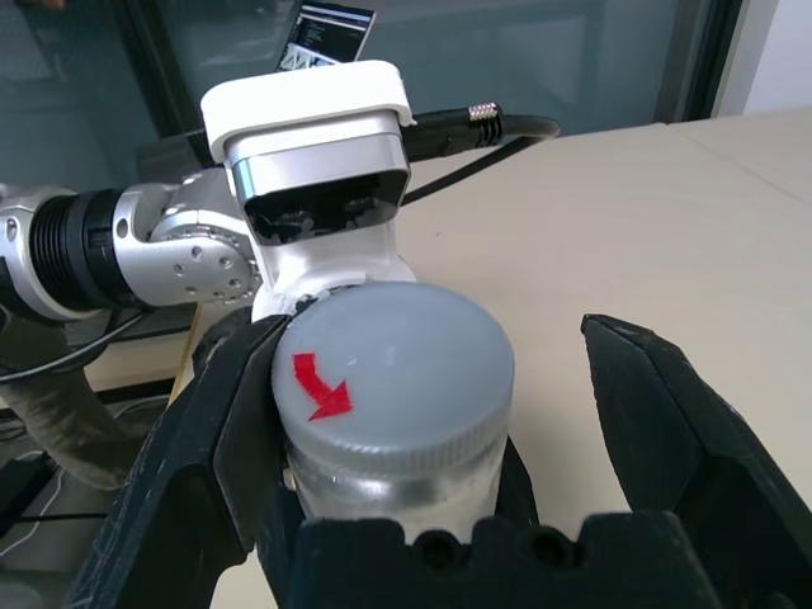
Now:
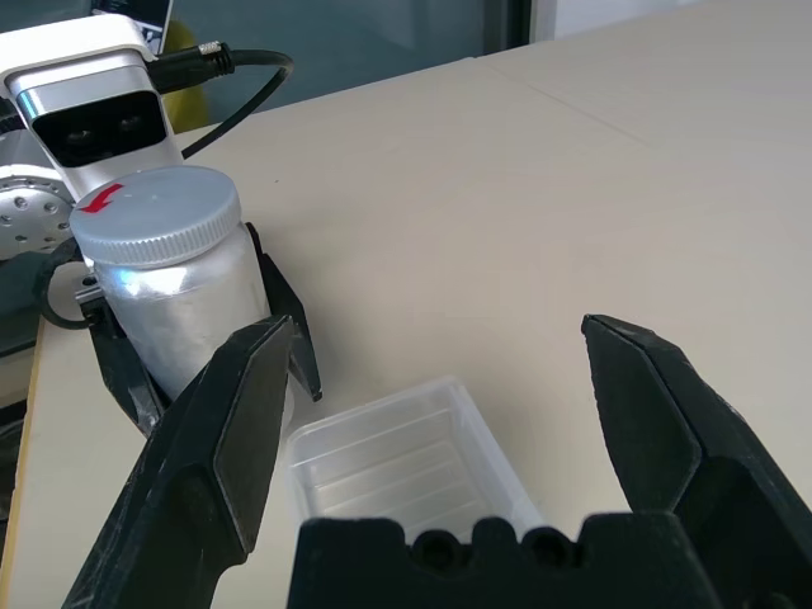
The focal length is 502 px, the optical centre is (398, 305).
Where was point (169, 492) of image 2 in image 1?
on the gripper
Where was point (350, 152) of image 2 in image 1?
[516, 215]
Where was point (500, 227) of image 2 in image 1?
[701, 340]
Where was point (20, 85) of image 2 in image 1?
[241, 151]
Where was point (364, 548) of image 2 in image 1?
on the gripper
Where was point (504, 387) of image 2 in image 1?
hidden
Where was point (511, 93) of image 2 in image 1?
[709, 171]
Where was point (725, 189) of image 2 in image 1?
out of view
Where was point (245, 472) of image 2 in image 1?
on the gripper
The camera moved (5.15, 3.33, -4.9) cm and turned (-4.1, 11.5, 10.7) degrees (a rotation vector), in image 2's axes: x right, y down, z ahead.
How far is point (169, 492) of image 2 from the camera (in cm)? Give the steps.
In image 1: it moves with the camera, so can't triangulate
Depth: about 7.0 cm
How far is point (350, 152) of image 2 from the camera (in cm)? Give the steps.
In image 1: (516, 215)
Lens distortion: small
Corrected for the turn = (516, 215) rotated by (4.1, -11.5, -10.7) degrees = (393, 169)
Parallax in x = 393 - 350 = 43 px
Pixels from centre = 393 - 398 = -5 px
Depth = (focal length * move right - pixels from centre * move ahead) / parallax = (502 * 5.15 - (-5) * (-4.9)) / 43 = (2585.3 - 24.5) / 43 = 2560.8 / 43 = 59.6 cm
